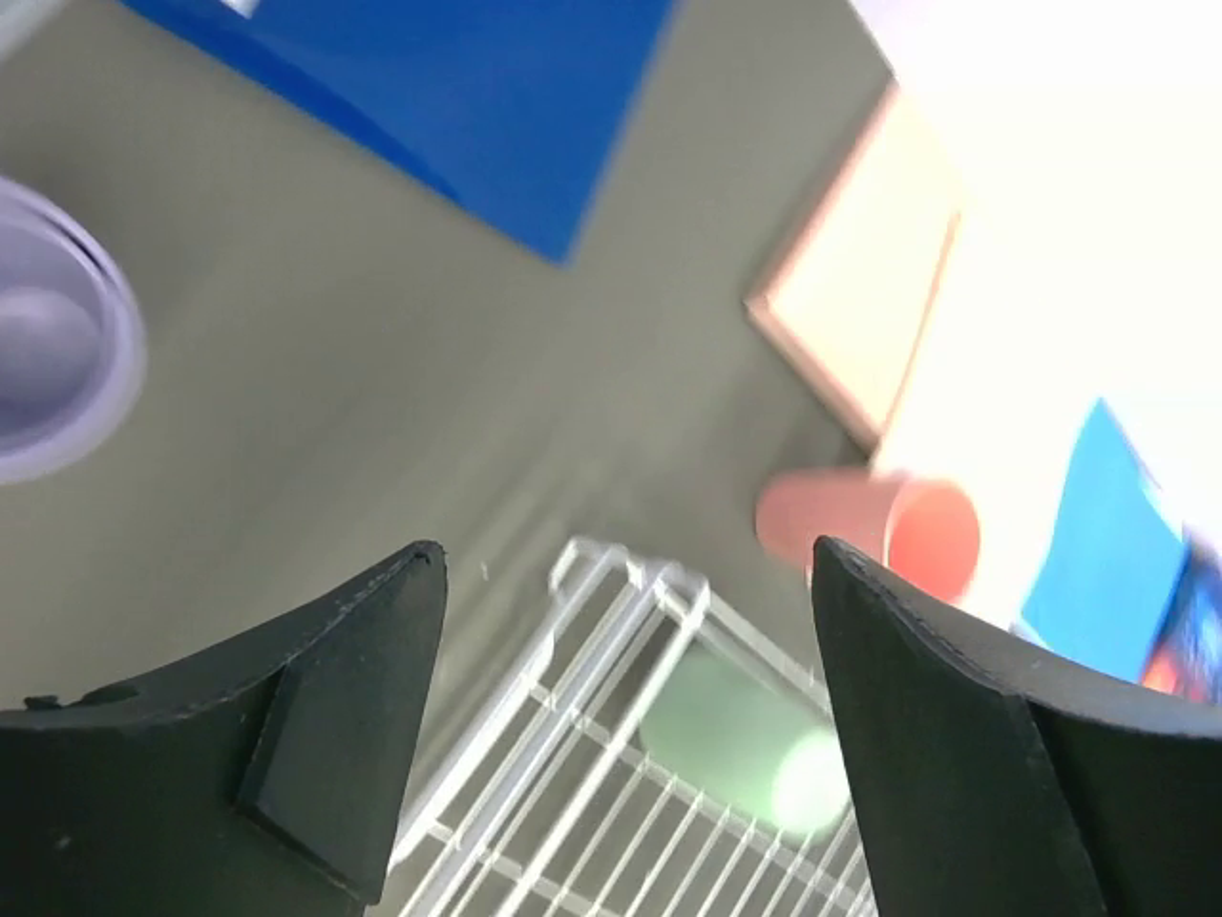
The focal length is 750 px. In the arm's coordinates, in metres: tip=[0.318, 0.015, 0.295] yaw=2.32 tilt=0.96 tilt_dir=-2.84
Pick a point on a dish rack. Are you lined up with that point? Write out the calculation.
Dish rack: pixel (545, 816)
Spot straight below the gripper: (350, 480)
Gap right in the picture ≈ 0.112 m
Gap up in the picture ≈ -0.212 m
Picture right, in the arm's axes = (cos(yaw), sin(yaw)) = (cos(2.32), sin(2.32)) = (-0.681, 0.732)
Picture up, in the arm's axes = (-sin(yaw), cos(yaw)) = (-0.732, -0.681)
Move = gap right * picture right + gap up * picture up = 0.112 * (-0.681, 0.732) + (-0.212) * (-0.732, -0.681) = (0.079, 0.226) m
Target = tip + move = (0.318, 0.015) + (0.079, 0.226) = (0.397, 0.241) m
Distance to move = sqrt(0.079^2 + 0.226^2) = 0.239 m
Lined up (within 0.02 m)? 0.239 >= 0.02, so no
